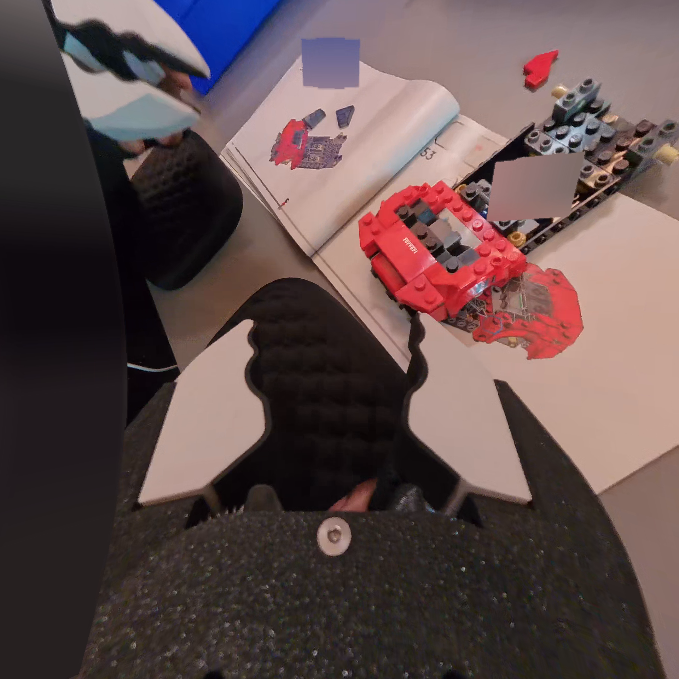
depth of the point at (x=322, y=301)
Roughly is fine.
17cm

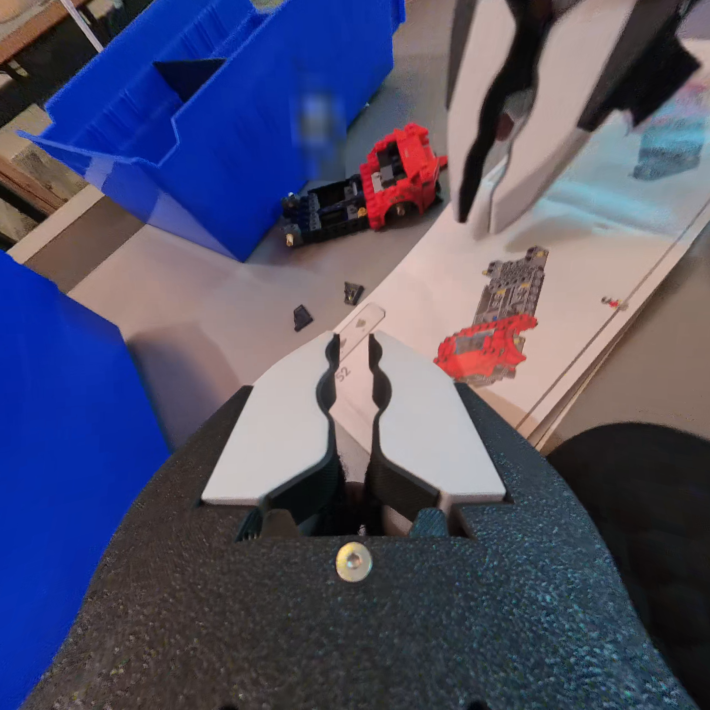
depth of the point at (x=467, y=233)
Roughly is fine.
20cm

